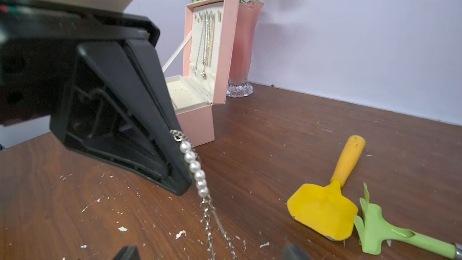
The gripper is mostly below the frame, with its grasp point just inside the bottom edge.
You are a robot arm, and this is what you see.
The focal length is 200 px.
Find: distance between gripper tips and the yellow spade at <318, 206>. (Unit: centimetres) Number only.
22.8
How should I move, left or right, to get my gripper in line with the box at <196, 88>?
left
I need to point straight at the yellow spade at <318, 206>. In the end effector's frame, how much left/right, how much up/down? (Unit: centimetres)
right by 14.9; down by 10.6
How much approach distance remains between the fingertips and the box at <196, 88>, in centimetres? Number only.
41.5
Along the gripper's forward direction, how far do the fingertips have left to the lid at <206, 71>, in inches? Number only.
16.0
